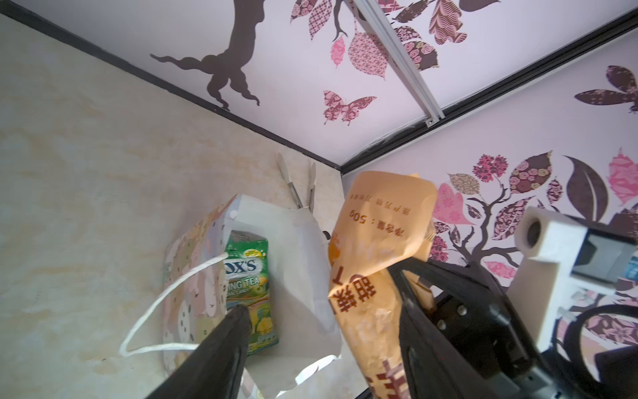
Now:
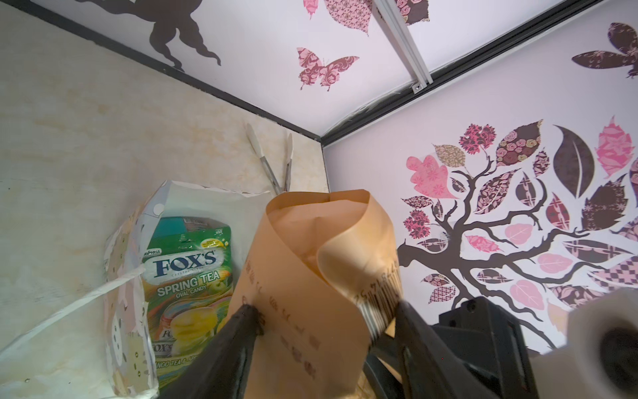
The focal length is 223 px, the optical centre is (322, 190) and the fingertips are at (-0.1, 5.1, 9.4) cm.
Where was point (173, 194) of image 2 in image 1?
[241, 204]
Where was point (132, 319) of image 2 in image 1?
[202, 303]
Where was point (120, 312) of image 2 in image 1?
[190, 299]
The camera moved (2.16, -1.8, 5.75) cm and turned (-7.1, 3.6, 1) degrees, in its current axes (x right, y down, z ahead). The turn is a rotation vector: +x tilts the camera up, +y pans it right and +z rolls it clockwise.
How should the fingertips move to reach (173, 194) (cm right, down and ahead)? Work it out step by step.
Match in image 1: (241, 204)
Lens distortion: small
With the camera's turn undone = (241, 204) rotated by (7.1, -3.6, -1) degrees = (225, 178)
Shift in x = 225 - 173 = 52 px
Pixels from centre = 225 - 322 = -97 px
Depth = (focal length * move right - pixels from centre * move ahead) / shift = (223 * 2.16 - (-97) * 5.75) / 52 = (481.68 - (-557.75)) / 52 = 1039.43 / 52 = 20.0 cm
Right of the camera = (x - centre x) * depth / focal length = (173 - 322) * 20.0 / 223 = -13.4 cm
Down from the camera = (y - centre y) * depth / focal length = (194 - 190) * 20.0 / 223 = 0.4 cm
From the fingertips = (right, down, depth) - fingertips = (-13.4, 0.4, 20.0) - (-0.1, 5.1, 9.4) = (-13.3, -4.7, 10.6) cm
Between the fingers? no
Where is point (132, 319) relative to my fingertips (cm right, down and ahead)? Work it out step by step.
Match in image 1: (202, 303)
Lens distortion: small
With the camera's turn undone = (202, 303) rotated by (7.1, -3.6, -1) degrees = (192, 276)
Shift in x = 192 - 132 = 60 px
Pixels from centre = 192 - 322 = -130 px
Depth = (focal length * move right - pixels from centre * move ahead) / shift = (223 * 2.16 - (-130) * 5.75) / 60 = (481.68 - (-747.5)) / 60 = 1229.18 / 60 = 20.5 cm
Right of the camera ~ -17.5 cm
Down from the camera ~ 11.1 cm
From the fingertips = (right, down, depth) - fingertips = (-17.5, 11.1, 20.5) - (-0.1, 5.1, 9.4) = (-17.4, 6.0, 11.1) cm
Between the fingers? no
